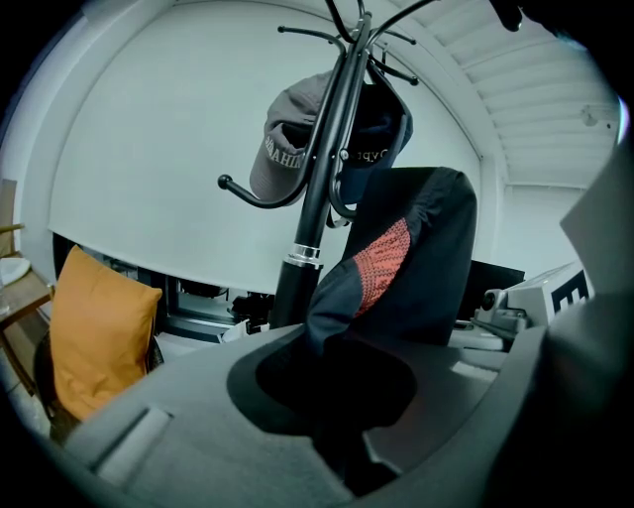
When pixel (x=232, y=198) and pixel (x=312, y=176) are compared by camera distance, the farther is pixel (x=232, y=198).
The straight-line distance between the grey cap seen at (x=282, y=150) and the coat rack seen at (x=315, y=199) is 9.3 centimetres.
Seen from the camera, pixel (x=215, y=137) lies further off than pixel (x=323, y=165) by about 22.4 centimetres.
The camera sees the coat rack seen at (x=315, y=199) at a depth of 16.0 centimetres.
